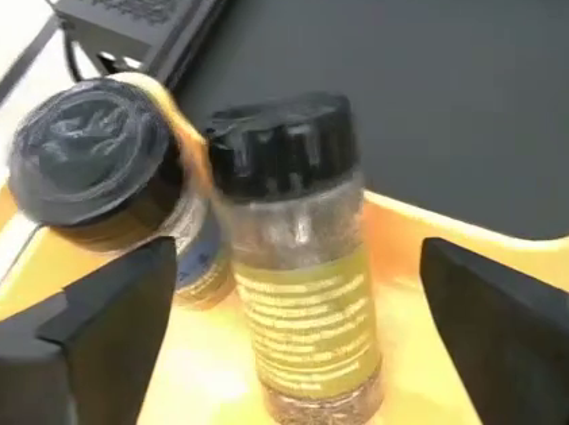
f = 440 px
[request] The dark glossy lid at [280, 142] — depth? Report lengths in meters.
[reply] 0.11 m
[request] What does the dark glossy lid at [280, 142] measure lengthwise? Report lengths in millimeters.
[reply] 40 mm
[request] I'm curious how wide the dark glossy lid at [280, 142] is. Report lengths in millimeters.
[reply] 28 mm
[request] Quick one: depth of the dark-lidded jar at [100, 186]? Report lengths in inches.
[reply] 4 in
